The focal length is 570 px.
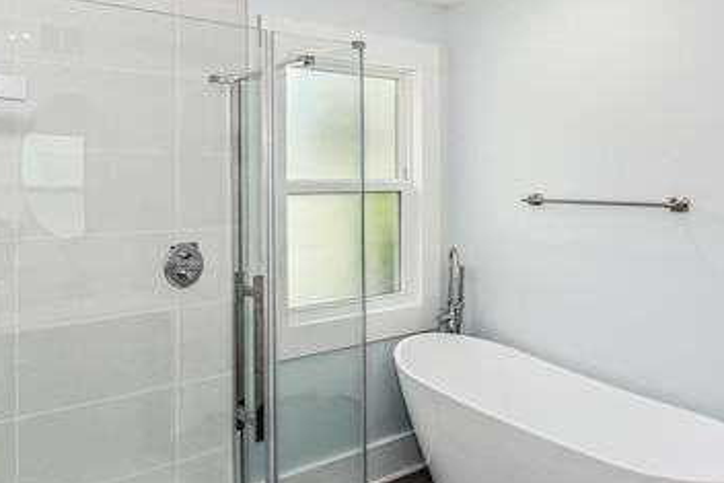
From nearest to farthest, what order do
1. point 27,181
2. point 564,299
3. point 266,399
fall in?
1. point 27,181
2. point 266,399
3. point 564,299

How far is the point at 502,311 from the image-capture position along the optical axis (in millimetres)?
3135

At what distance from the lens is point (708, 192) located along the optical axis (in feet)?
8.07

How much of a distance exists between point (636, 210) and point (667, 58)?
24.9 inches

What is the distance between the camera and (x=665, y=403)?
2.55 meters

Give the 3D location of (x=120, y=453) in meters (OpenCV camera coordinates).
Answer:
(-0.82, 0.71, 1.88)

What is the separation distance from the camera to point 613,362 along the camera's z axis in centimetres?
276

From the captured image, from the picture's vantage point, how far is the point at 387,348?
308 cm

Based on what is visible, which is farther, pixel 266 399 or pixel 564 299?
pixel 564 299

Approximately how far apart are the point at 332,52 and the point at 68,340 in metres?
1.32

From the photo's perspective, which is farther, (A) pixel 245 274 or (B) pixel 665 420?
(B) pixel 665 420

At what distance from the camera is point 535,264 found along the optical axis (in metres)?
2.99

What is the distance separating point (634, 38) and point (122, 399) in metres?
2.50

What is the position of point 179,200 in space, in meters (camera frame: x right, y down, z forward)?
(-0.64, -0.14, 1.92)

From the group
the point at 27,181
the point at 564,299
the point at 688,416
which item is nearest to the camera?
the point at 27,181

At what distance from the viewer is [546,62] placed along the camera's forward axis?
2.87m

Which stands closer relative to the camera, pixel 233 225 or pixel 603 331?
pixel 233 225

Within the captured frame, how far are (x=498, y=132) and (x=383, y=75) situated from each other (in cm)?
67

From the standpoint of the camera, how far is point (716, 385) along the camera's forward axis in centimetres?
250

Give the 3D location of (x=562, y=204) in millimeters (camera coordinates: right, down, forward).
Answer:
(904, -189, 2865)

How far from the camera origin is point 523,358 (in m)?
2.91

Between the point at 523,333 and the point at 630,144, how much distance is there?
1.03 metres

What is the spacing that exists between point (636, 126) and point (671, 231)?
0.45 metres
